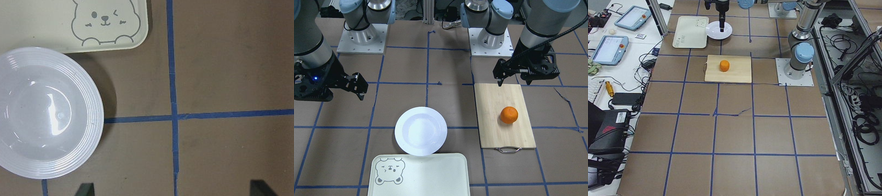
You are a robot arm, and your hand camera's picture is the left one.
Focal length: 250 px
[request] Should you shift left or right to be lined up with the plate near (35, 112)? Answer in JSON.
[reply] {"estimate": "left"}
[request] Along the approach vector, what's the offset from the TCP to the plate near (35, 112) (cm)? Round it. Answer in JSON.
[reply] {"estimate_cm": 29}
